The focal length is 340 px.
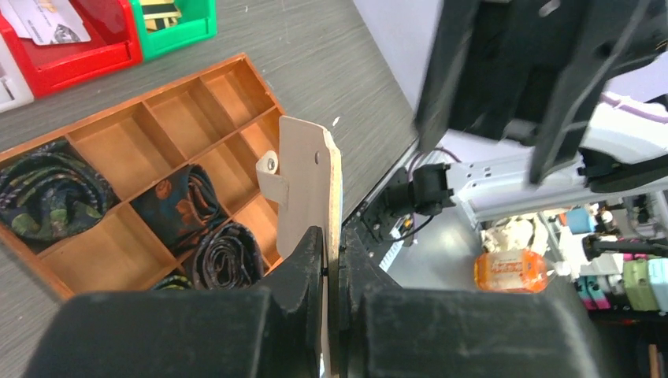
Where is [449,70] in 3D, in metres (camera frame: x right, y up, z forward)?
(0.063, 0.066, 0.184)

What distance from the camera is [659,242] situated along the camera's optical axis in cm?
87.7

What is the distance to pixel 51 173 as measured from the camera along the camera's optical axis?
0.948ft

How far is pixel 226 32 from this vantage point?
53.4cm

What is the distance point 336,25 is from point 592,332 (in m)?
5.17

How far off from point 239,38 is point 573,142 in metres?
0.51

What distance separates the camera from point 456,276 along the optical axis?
82.4cm

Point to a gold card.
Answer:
(161,10)

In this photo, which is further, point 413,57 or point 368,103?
point 413,57

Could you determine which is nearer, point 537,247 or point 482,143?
point 482,143

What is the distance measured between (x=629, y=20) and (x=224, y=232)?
38.2 centimetres

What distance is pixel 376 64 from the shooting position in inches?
31.81

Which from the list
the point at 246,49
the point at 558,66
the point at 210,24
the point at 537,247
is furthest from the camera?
the point at 537,247

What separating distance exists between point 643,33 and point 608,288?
5.02 metres

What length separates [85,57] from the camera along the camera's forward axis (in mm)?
349

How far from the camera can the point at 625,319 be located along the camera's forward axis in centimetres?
395.6

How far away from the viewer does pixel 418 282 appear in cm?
71.6

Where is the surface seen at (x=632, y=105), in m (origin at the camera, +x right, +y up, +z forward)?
(0.332, 0.096, 0.375)
